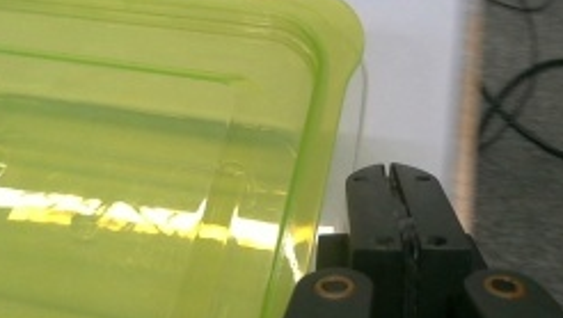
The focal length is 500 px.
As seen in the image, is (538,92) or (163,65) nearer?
(163,65)

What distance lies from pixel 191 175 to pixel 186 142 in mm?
12

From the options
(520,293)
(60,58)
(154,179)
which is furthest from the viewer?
(60,58)

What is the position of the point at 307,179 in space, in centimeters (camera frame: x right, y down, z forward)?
(0.9, 0.6, 15.5)

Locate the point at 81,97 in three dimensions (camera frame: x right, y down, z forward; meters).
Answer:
(-0.068, -0.021, 0.183)

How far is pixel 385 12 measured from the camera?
187mm

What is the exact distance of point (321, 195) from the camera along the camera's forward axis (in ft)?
0.488

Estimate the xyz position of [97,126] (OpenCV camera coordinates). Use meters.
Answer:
(-0.061, -0.011, 0.177)

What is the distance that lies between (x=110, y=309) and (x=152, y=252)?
1.9 cm

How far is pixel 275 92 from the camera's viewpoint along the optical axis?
0.175 metres

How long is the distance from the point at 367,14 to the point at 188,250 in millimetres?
107

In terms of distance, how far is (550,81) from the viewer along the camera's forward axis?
2.750ft

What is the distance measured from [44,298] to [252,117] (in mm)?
81

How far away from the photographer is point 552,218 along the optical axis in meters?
0.734

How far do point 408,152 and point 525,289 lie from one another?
0.097m

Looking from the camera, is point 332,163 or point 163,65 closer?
point 332,163

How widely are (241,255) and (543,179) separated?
29.77 inches

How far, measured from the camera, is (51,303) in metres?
0.144

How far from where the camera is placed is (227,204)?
0.157 meters

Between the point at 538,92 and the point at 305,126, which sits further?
the point at 538,92

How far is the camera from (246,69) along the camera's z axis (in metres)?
0.181

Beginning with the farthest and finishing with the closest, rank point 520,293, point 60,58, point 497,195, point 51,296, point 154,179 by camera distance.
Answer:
point 497,195
point 60,58
point 154,179
point 51,296
point 520,293

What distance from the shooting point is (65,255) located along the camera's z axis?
0.505 feet
